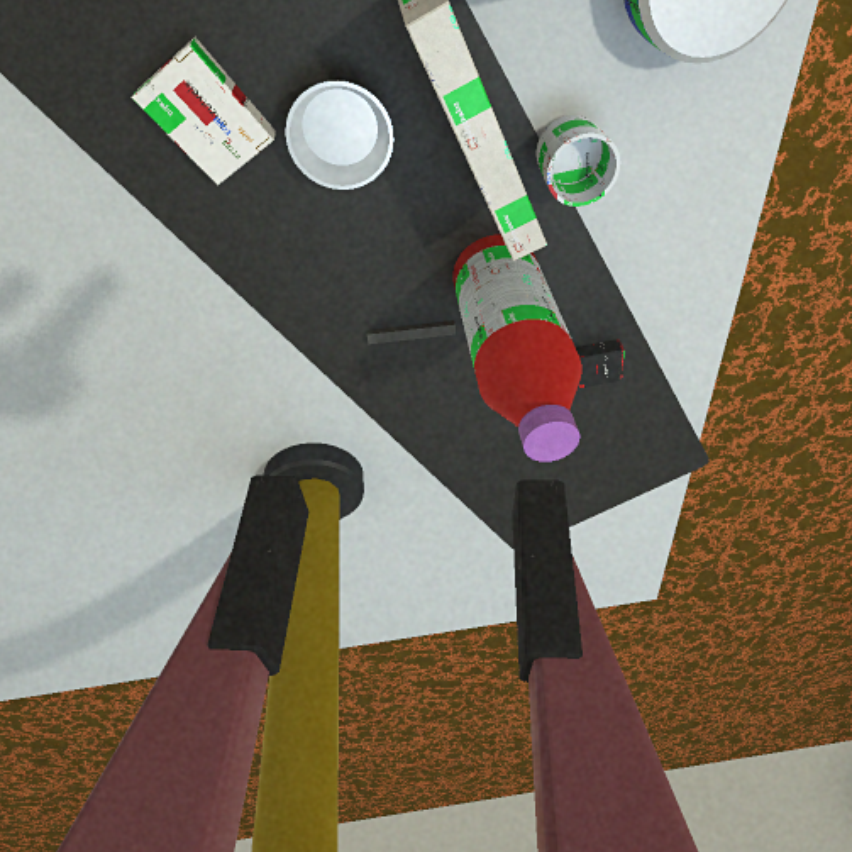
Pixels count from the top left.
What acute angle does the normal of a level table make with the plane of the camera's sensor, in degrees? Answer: approx. 45 deg
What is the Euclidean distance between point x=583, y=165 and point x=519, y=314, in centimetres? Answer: approx. 11.3cm
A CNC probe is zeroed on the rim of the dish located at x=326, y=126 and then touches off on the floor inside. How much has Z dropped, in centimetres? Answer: approx. 1.5cm
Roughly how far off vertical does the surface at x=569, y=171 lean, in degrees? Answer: approx. 89 deg
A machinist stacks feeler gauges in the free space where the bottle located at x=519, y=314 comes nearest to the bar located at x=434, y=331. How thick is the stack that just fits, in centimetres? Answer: approx. 1.8cm
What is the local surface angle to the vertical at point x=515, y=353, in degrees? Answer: approx. 27 deg
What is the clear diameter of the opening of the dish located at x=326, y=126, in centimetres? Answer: approx. 5.6cm
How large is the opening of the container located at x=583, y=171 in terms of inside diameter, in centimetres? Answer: approx. 3.9cm
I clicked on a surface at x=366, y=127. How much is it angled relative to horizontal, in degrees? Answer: approx. 0 deg
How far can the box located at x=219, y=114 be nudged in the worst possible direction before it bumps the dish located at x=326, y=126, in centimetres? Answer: approx. 0.8cm
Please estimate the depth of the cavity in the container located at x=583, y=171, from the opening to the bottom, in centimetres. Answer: approx. 2.6cm
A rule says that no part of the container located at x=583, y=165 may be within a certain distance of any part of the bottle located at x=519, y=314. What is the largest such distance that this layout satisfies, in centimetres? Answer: approx. 4.4cm
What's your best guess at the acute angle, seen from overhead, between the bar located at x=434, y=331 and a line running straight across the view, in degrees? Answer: approx. 4 deg
